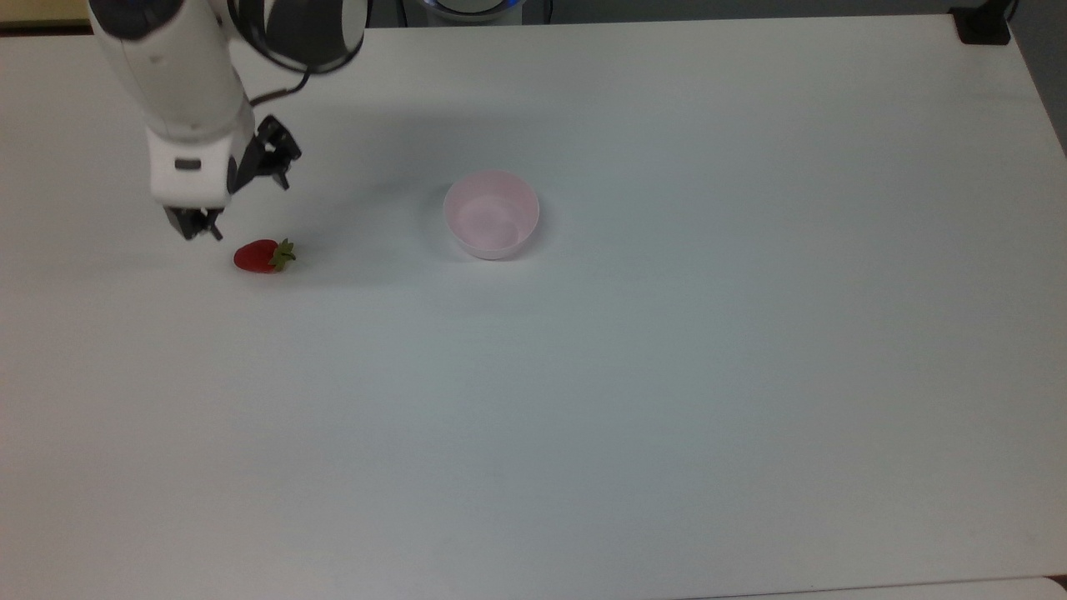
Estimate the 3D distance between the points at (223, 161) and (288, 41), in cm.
11.9
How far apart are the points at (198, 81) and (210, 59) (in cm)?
1.9
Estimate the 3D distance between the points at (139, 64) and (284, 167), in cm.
28.1
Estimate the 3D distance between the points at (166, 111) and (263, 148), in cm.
17.5
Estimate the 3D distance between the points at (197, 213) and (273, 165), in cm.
9.3
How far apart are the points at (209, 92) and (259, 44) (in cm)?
6.6
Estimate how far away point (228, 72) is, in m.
0.596
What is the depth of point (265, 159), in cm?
79.0
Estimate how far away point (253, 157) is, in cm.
71.4
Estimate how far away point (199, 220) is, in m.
0.774
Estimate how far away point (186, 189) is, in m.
0.630
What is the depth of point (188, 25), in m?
0.527
